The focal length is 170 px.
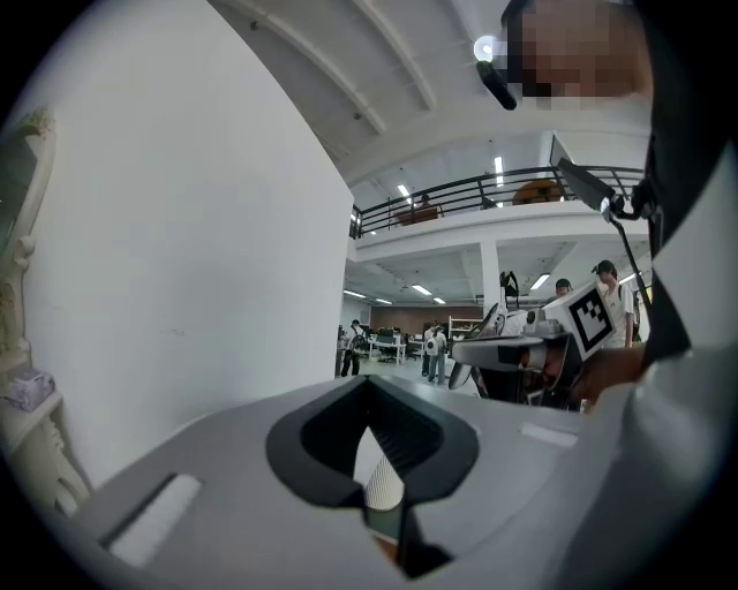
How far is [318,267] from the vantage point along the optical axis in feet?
3.07

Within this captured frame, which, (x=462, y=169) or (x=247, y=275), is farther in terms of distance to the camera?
(x=462, y=169)

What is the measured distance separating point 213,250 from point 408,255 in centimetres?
273.2

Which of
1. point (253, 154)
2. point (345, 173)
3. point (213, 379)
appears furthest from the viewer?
point (345, 173)

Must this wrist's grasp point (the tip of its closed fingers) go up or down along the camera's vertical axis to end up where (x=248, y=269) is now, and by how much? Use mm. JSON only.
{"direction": "up", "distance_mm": 159}

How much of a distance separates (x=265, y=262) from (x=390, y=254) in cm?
252.6

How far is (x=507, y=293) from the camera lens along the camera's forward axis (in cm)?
196.9

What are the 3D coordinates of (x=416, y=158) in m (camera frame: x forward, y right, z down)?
(3.439, 1.155, -3.247)

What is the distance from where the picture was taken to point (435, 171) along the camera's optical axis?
194.88 inches

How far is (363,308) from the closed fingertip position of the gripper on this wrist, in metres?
6.47

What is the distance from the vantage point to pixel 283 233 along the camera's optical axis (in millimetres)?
755

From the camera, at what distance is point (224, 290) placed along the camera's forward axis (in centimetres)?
54.9

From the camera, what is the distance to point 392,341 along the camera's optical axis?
233.86 inches

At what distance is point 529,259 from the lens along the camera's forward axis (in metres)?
2.79

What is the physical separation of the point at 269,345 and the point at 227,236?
48.1 cm

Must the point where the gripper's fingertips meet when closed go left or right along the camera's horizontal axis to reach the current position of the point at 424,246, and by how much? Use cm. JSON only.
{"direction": "right", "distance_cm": 89.4}

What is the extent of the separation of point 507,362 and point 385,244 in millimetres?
3082

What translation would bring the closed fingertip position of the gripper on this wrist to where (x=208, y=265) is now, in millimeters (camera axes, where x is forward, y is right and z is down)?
(388, -588, -160)

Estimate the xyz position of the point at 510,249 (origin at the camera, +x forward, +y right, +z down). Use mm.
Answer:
(2636, 2611, -839)

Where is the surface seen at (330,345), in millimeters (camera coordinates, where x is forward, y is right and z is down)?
(991, -221, 296)

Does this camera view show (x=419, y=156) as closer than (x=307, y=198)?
No

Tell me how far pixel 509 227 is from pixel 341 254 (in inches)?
94.19

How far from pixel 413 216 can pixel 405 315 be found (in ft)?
12.75

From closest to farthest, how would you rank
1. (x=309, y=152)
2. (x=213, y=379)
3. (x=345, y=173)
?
(x=213, y=379), (x=309, y=152), (x=345, y=173)

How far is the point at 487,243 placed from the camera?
2.12 metres

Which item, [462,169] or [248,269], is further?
[462,169]

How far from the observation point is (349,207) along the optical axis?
1.17m
